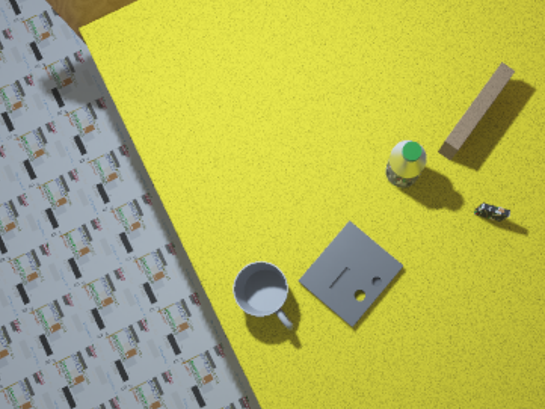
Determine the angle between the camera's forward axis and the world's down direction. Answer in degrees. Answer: 11
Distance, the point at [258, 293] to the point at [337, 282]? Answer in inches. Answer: 5
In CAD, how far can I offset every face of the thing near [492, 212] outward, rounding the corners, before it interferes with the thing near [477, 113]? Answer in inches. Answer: 4
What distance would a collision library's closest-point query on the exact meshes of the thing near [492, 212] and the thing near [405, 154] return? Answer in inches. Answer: 5
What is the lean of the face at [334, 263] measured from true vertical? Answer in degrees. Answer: 89
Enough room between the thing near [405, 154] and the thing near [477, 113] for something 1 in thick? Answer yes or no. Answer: yes
